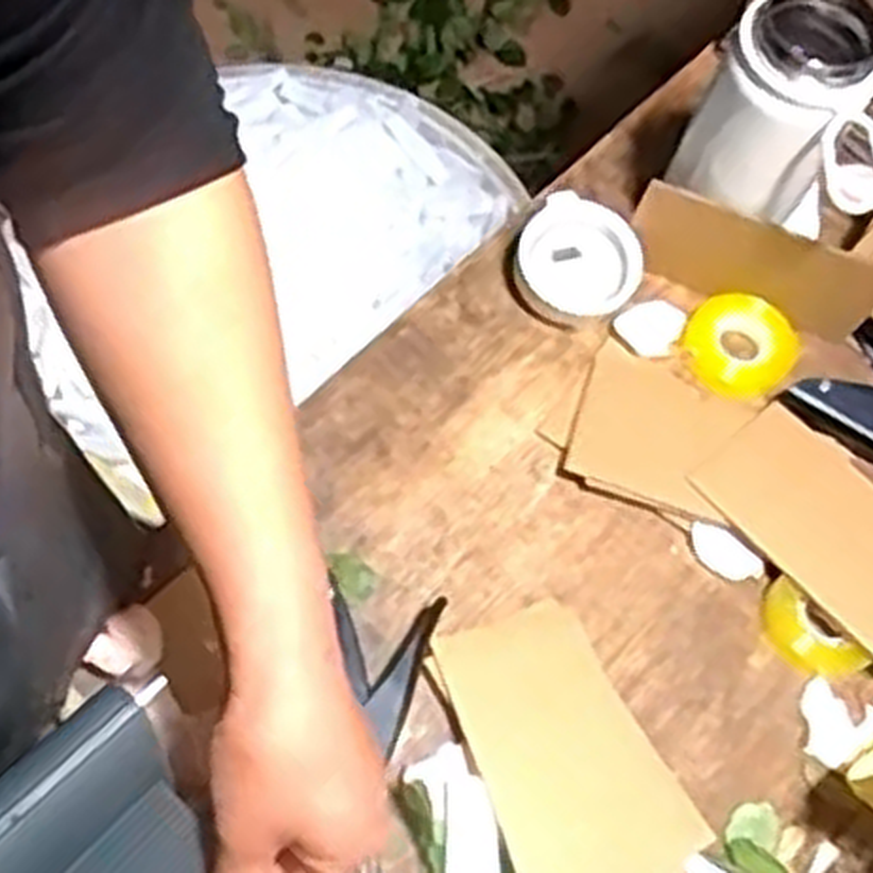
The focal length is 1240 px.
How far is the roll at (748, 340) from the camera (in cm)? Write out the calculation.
Endpoints: (680, 346), (802, 346)
Physical span ≈ 6.8 cm
Apparent span = 802 - 680 = 122 px
Depth = focal length * physical span / apparent span = 1240 * 6.8 / 122 = 69.1 cm
